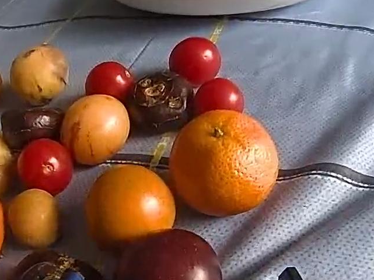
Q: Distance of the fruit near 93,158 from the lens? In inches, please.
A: about 7.3 inches
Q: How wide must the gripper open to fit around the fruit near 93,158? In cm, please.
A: about 3.8 centimeters
